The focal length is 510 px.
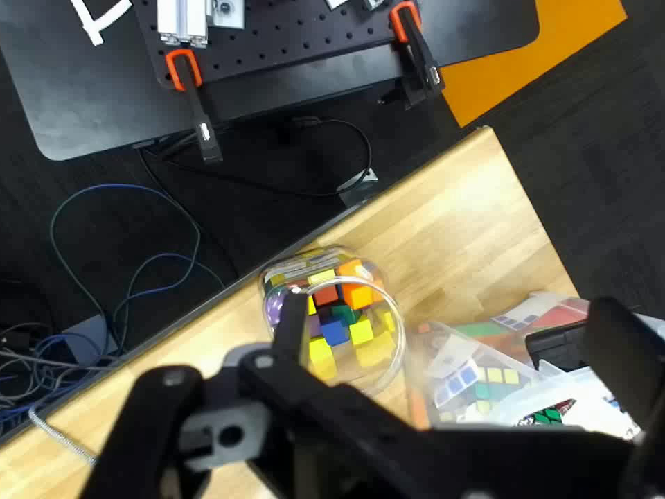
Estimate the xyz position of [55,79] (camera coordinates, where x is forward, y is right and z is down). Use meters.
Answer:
(0.540, -0.286, -0.176)

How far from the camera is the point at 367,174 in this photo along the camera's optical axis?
138.1 centimetres

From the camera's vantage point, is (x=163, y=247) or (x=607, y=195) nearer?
(x=163, y=247)

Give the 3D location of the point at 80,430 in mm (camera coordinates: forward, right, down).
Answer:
(616, -298, 214)

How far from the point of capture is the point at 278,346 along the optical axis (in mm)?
124

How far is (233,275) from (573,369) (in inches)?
40.11

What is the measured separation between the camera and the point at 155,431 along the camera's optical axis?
9.3 centimetres

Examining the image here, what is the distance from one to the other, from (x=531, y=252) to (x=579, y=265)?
3.296ft

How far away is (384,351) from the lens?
62.9cm

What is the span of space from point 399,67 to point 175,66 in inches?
10.06

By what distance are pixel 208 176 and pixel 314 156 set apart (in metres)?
0.280

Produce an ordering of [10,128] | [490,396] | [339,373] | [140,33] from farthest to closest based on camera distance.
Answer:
1. [10,128]
2. [339,373]
3. [140,33]
4. [490,396]

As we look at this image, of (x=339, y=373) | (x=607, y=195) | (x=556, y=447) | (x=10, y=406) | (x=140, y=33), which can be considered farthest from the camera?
(x=607, y=195)

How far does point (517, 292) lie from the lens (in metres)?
0.704

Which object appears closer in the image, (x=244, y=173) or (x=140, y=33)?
(x=140, y=33)

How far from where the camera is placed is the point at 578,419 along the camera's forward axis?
1.914 ft

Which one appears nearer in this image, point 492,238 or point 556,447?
point 556,447

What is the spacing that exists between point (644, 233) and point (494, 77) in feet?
2.372

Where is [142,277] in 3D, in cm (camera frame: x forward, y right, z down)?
(131.3, -48.1, 7.1)

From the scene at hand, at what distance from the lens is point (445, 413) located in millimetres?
546

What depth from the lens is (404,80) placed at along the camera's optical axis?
63.0cm

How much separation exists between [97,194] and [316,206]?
1.764 ft

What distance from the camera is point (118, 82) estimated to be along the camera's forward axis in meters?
0.551
